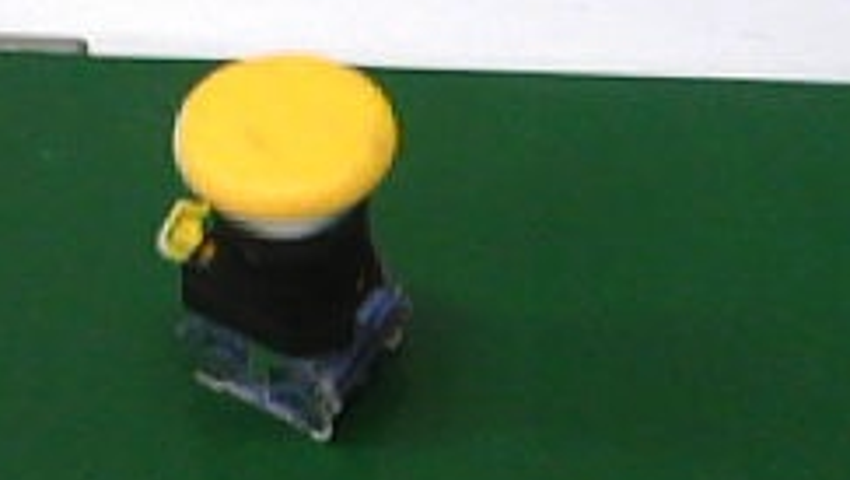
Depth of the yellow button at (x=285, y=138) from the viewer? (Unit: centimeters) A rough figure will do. It's roughly 29 cm from the lens.
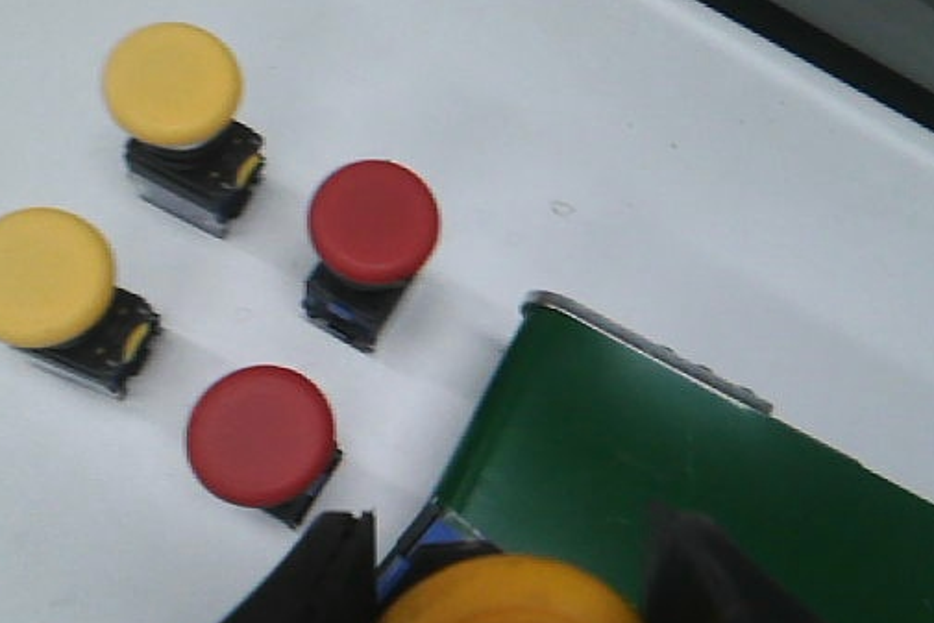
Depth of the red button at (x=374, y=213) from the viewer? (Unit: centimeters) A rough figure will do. It's roughly 26 cm from the lens.
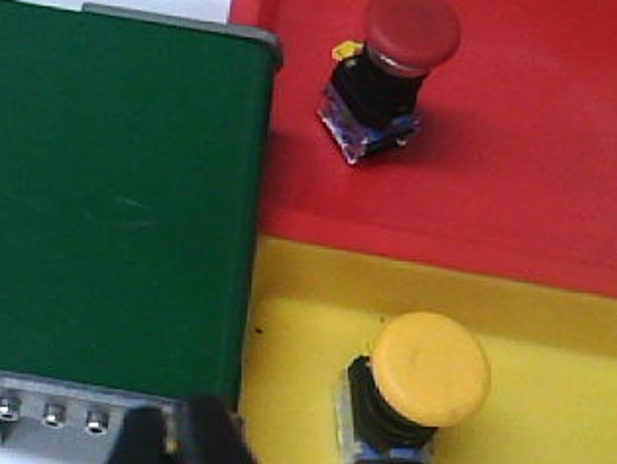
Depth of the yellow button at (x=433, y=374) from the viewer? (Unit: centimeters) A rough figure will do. It's roughly 31 cm from the lens.
